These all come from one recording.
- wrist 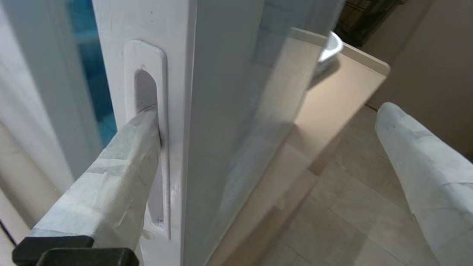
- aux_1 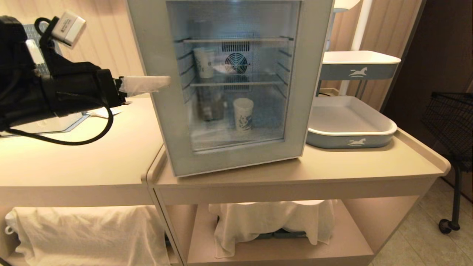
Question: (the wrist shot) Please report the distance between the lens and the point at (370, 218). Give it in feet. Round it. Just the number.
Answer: 5

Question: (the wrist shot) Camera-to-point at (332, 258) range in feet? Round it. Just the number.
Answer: 4

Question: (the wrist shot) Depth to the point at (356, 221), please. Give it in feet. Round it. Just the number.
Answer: 5

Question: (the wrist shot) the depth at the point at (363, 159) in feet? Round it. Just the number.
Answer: 6

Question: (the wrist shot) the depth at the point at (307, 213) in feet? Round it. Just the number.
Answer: 5

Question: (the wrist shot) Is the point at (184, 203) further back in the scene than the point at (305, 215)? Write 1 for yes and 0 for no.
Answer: 0

